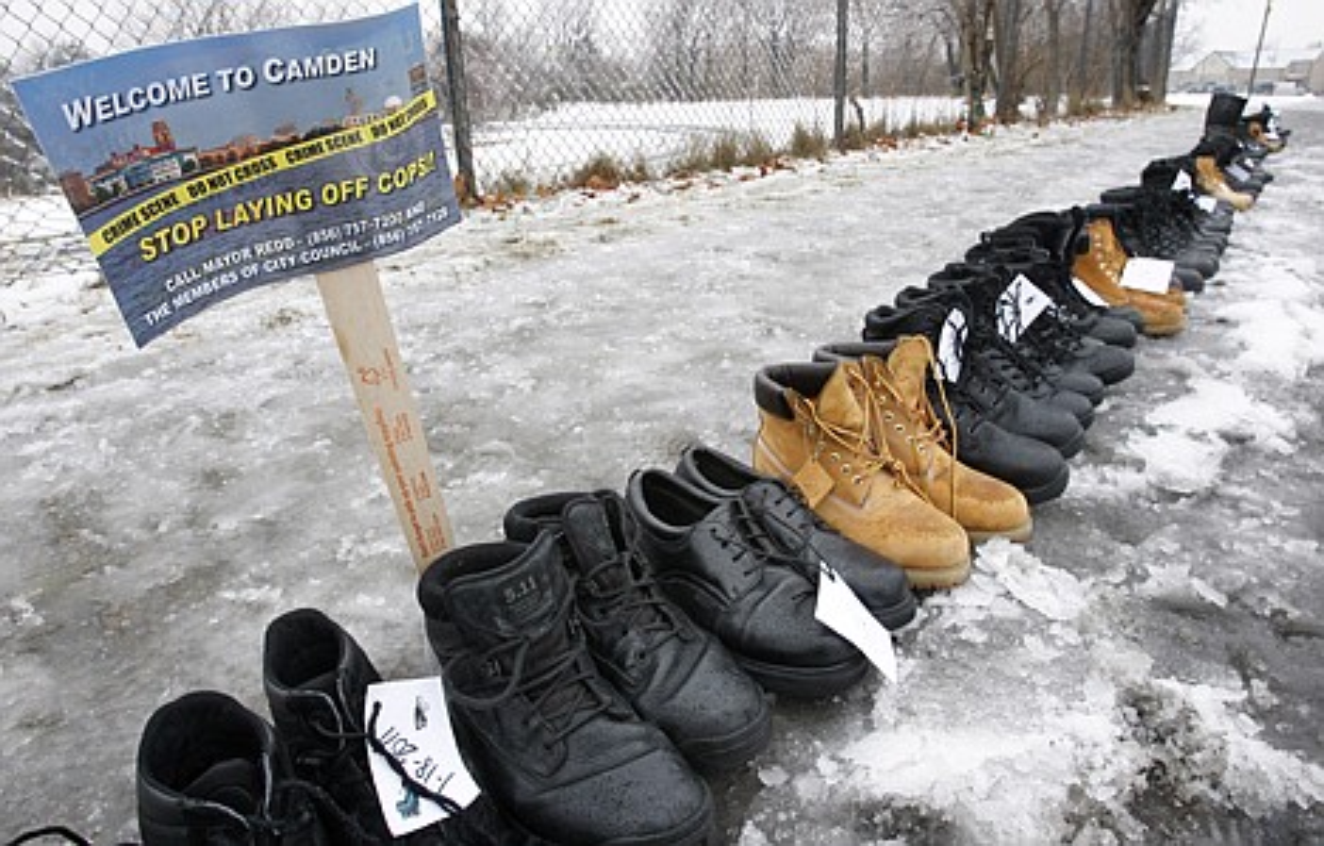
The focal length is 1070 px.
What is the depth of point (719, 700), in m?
0.943
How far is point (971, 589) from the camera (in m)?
1.193
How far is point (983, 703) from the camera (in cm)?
102.0
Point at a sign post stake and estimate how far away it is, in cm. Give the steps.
Position in the image: (386, 406)
Endpoints: (343, 270), (434, 558)
Size in pixels = √((434 − 343)² + (558 − 270)²) = 302 px
Actual size ≈ 30.2 cm
Depth = focal length × actual size ÷ size in pixels = 1070 × 30.2 ÷ 302 = 107.0 cm
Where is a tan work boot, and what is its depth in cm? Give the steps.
Position in the image: (852, 471)
Endpoints: (762, 372), (954, 584)
Size in pixels = √((954 − 762)² + (584 − 372)²) = 286 px
Actual size ≈ 32.6 cm
Depth = focal length × actual size ÷ size in pixels = 1070 × 32.6 ÷ 286 = 122.0 cm
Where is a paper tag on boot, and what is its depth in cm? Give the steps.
Position in the image: (414, 754)
Endpoints: (403, 683), (428, 824)
Size in pixels = √((428 − 403)² + (824 − 683)²) = 143 px
Actual size ≈ 11.3 cm
Depth = focal length × actual size ÷ size in pixels = 1070 × 11.3 ÷ 143 = 84.6 cm
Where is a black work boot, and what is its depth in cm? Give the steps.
Position in the image: (649, 632)
Endpoints: (544, 496), (745, 759)
Size in pixels = √((745 − 544)² + (759 − 496)²) = 331 px
Actual size ≈ 29.9 cm
Depth = focal length × actual size ÷ size in pixels = 1070 × 29.9 ÷ 331 = 96.7 cm
